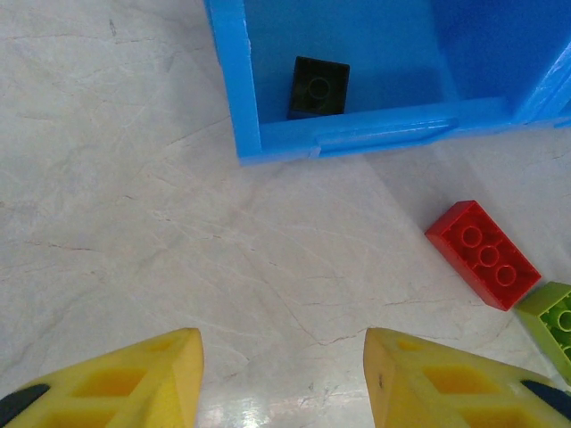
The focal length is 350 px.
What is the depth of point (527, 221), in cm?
23.6
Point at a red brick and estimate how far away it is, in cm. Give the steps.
Pixel: (483, 254)
Edge pixels: (446, 213), (521, 298)
Size in the image = √((521 − 446)² + (298 − 213)²) = 113 px
Actual size ≈ 6.7 cm
Depth = focal length × actual size ÷ size in the image = 350 × 6.7 ÷ 113 = 20.8 cm
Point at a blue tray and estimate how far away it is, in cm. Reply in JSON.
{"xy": [375, 129], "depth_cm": 17.5}
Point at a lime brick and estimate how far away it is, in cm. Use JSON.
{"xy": [558, 316], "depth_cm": 21.3}
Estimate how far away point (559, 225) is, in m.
0.237
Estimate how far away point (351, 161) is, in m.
0.228
